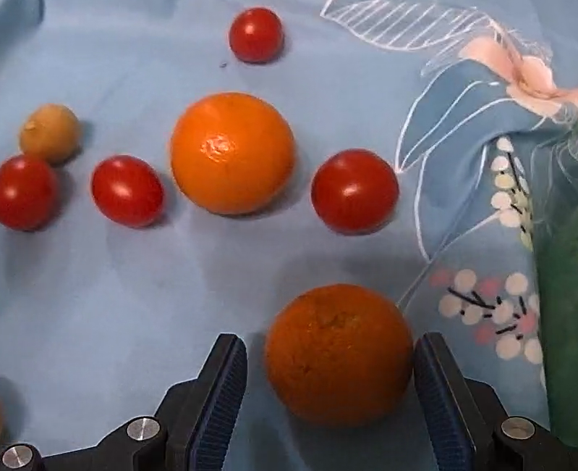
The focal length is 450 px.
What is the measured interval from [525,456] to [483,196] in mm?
106

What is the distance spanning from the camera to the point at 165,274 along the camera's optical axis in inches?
6.04

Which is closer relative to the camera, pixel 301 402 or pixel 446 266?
pixel 301 402

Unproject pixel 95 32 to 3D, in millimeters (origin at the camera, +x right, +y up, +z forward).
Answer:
(-116, 117, 225)

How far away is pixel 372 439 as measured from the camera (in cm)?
12.2

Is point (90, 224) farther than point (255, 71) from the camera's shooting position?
No

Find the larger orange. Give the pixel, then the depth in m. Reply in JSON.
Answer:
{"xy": [232, 152], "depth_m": 0.145}

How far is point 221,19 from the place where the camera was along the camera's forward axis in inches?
8.79

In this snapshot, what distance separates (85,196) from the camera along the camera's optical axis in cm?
16.8

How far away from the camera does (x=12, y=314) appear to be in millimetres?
137

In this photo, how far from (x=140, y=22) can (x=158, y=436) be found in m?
0.227

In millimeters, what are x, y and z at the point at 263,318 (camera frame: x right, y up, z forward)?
(-9, -28, 147)

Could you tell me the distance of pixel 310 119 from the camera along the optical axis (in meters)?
0.202

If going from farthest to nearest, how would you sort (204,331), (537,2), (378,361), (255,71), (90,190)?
(537,2)
(255,71)
(90,190)
(204,331)
(378,361)

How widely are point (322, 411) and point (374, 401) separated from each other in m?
0.013

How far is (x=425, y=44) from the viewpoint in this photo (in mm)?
217

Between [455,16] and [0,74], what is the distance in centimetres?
25.8

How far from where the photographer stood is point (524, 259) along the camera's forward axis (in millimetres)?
128
